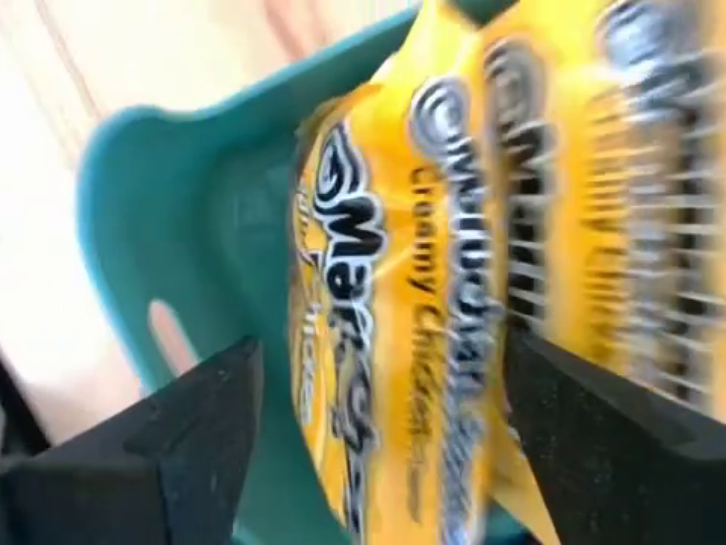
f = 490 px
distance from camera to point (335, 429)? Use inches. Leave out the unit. 4.6
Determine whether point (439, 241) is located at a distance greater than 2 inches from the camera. Yes
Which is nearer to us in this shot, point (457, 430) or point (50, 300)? point (457, 430)
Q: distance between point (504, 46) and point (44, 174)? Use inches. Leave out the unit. 7.4
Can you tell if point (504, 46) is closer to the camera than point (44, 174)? Yes
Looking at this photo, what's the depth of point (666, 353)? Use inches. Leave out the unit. 3.7
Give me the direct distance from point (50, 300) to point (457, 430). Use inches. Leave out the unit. 7.4
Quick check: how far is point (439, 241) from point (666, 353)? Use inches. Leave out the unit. 1.8
